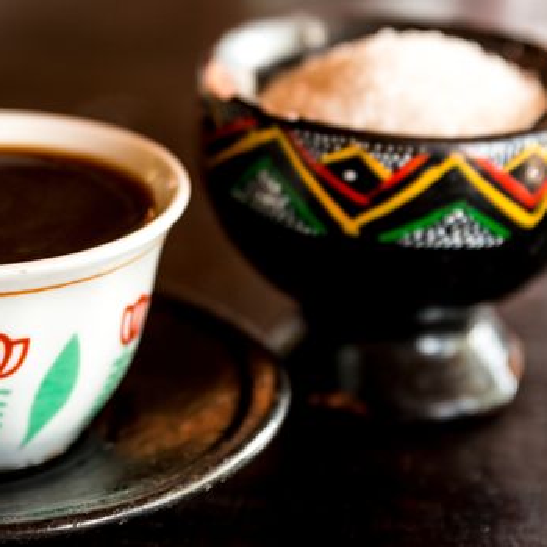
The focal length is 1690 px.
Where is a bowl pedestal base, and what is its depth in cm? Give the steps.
Location: (416, 368)
Endpoints: (294, 380), (522, 358)
Size in the image = sqrt((522 - 294)**2 + (380 - 358)**2) = 229 px
Actual size ~ 4.8 cm
Depth = focal length * actual size / size in the image = 1690 * 4.8 / 229 = 35.4 cm
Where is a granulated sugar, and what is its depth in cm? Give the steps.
Location: (408, 88)
Endpoints: (271, 85), (546, 91)
Size in the image = sqrt((546 - 271)**2 + (91 - 85)**2) = 275 px
Actual size ~ 5.7 cm
Depth = focal length * actual size / size in the image = 1690 * 5.7 / 275 = 35.0 cm
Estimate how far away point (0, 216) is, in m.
0.317
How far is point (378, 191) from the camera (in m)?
0.321
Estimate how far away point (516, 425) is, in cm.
34.5
